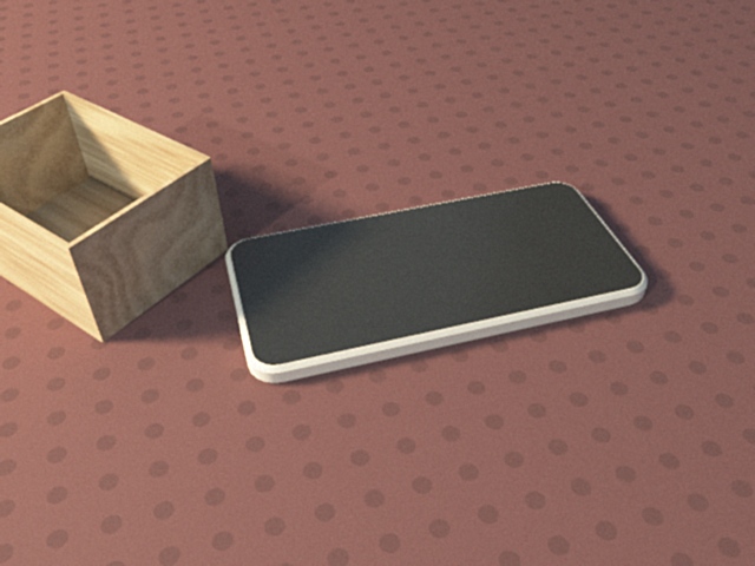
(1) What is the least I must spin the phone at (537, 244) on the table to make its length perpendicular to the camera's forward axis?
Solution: 16°.
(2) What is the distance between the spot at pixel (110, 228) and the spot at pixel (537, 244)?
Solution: 158 mm.
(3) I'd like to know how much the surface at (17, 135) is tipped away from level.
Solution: 90°.
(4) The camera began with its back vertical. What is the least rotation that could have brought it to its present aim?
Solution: 43°.
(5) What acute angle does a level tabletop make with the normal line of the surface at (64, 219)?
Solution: 90°.
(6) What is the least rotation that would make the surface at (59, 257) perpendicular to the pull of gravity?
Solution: 90°.
